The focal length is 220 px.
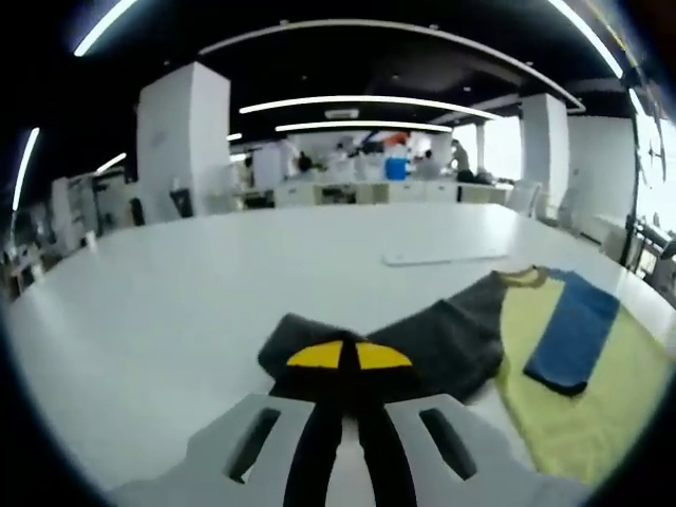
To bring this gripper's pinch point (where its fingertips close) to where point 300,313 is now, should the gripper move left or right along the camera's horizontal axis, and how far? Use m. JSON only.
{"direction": "left", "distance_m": 0.056}

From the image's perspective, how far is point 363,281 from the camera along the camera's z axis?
0.349 meters

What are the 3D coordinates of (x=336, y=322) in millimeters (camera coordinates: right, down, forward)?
(-12, 89, 258)

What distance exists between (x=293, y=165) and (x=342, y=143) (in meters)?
2.551

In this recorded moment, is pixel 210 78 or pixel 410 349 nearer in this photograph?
pixel 410 349

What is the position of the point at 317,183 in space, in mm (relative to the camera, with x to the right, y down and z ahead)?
(-292, -651, 2187)

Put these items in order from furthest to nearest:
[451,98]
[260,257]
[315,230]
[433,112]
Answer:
[433,112] > [451,98] > [315,230] > [260,257]

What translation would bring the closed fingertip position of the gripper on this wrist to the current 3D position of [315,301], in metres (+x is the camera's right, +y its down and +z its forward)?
(-0.040, 0.023, 0.177)

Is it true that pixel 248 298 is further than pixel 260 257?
No

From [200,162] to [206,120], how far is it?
58.4 centimetres

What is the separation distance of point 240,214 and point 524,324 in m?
0.999

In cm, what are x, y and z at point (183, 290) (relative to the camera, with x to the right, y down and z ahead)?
(-29.1, 7.7, 31.8)

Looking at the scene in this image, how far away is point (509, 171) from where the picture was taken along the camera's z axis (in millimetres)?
3912

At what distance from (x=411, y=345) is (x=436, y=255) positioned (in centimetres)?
26.2

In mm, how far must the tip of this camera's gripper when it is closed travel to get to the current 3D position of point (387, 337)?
122

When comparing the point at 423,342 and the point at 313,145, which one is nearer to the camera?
the point at 423,342

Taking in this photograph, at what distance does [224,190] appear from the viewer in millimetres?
2134

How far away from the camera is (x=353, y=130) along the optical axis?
596.0 cm

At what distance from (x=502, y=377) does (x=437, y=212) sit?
70.9 cm

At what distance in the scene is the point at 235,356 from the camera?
199 millimetres

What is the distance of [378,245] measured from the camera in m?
0.493

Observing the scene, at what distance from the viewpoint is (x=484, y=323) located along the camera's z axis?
219mm

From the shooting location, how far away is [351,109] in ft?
17.337

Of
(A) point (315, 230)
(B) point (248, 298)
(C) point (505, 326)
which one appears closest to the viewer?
(C) point (505, 326)

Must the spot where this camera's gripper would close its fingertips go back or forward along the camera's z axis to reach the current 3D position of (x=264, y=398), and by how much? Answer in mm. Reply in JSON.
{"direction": "back", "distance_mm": 67}

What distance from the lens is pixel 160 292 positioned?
0.307m

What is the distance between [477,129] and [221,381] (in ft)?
21.855
